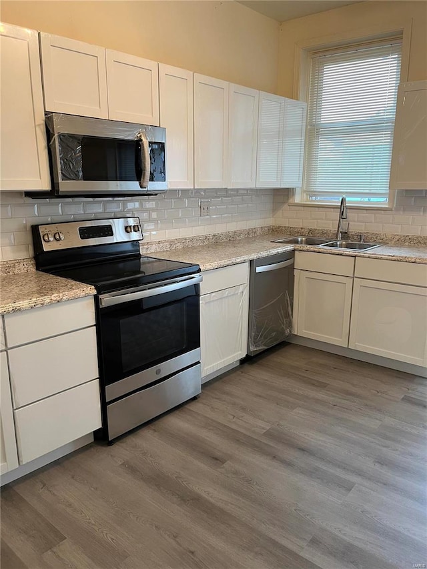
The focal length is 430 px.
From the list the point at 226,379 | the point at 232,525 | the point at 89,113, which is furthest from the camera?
the point at 226,379

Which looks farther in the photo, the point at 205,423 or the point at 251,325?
the point at 251,325

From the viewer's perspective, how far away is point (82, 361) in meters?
2.21

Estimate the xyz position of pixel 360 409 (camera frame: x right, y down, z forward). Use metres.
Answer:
(0.96, 0.82, 2.82)

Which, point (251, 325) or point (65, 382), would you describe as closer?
point (65, 382)

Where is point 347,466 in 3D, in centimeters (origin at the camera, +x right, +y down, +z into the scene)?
(71, 96, 226)

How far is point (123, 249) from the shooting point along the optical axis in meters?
2.91

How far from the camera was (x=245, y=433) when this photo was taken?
2539mm

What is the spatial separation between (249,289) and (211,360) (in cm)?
62

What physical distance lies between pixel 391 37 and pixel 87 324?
3442mm

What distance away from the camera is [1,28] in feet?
6.34

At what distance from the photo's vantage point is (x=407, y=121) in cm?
333

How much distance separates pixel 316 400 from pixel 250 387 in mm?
467

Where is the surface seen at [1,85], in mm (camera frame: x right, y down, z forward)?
(-973, -913, 1980)

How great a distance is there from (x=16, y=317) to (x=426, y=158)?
3.05 m

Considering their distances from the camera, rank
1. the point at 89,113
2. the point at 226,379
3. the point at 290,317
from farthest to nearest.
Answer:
the point at 290,317, the point at 226,379, the point at 89,113

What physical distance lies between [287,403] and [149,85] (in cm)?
221

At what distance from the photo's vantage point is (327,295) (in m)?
3.57

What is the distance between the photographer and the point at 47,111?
2.15 meters

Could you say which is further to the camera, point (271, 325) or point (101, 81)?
point (271, 325)

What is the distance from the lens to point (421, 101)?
10.6 feet

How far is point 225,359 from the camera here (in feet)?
10.5

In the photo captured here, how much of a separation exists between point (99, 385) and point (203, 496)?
0.78m
